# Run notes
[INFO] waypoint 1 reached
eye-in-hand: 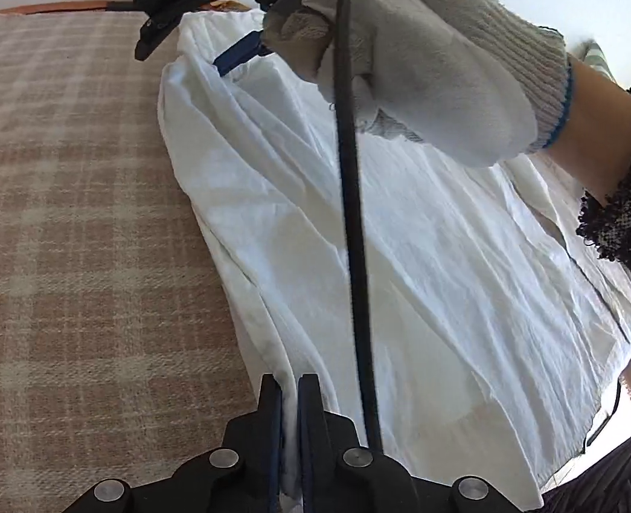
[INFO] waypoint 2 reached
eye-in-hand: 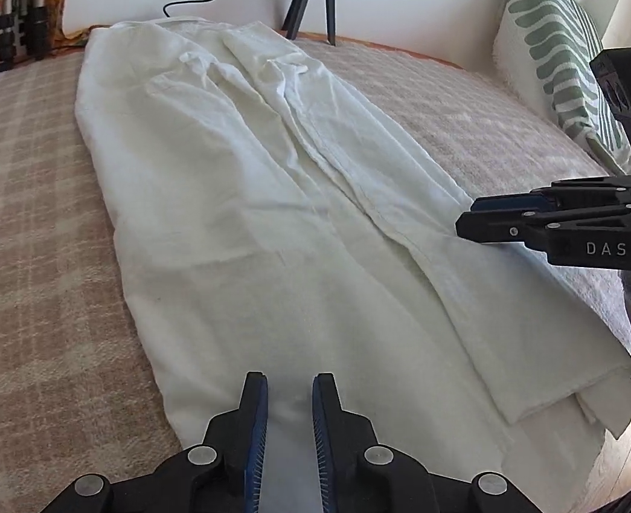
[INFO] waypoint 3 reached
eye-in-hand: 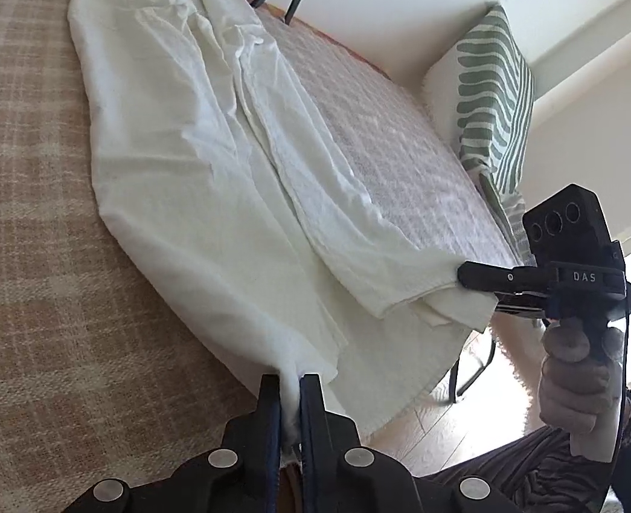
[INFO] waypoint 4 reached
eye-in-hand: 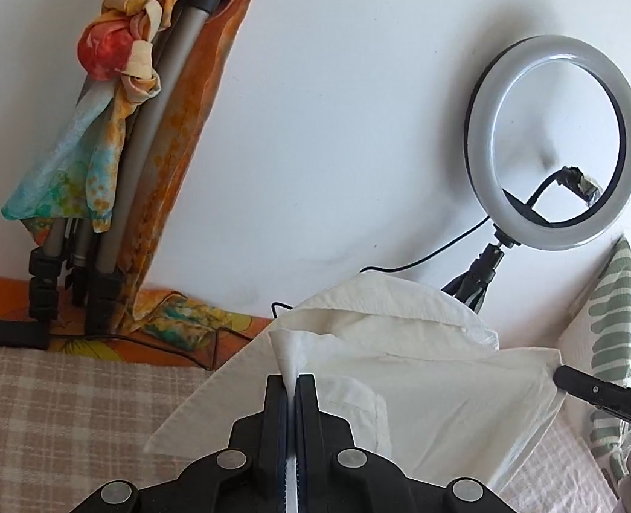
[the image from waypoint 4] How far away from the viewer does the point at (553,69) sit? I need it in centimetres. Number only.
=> 33.0
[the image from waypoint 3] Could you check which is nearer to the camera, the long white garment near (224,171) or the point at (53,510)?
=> point at (53,510)
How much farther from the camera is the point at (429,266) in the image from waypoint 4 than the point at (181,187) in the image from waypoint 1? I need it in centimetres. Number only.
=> 28.7
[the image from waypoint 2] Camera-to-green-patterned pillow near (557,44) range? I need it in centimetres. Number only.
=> 62.4
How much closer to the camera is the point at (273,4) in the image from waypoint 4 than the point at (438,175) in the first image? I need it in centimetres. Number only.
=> 10.3
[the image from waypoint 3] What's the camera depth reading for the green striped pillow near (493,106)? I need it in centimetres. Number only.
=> 83.3
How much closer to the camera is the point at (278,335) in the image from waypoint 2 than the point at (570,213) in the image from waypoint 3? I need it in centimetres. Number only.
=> 12.5
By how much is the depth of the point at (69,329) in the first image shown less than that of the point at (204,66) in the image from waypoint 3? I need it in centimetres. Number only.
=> 12.6
